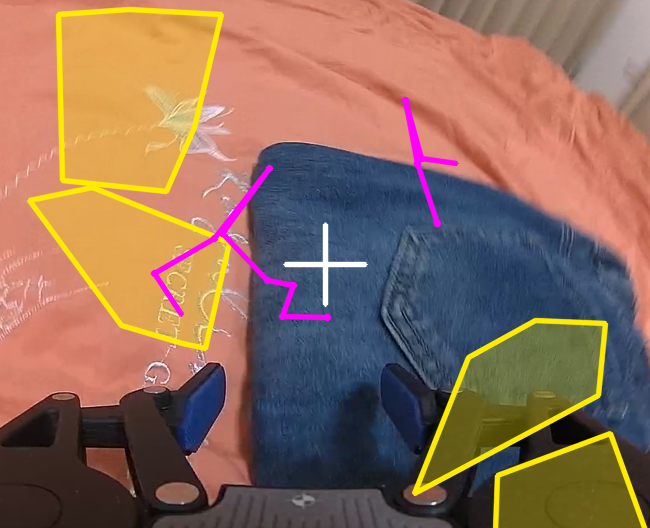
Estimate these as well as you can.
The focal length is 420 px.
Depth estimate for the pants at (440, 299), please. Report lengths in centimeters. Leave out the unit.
19.8
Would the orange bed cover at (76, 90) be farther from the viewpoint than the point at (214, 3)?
no
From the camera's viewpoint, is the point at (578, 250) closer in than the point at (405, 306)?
no
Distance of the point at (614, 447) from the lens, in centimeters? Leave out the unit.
6.5
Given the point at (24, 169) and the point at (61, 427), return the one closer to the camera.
point at (61, 427)
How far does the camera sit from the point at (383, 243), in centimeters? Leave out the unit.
21.2
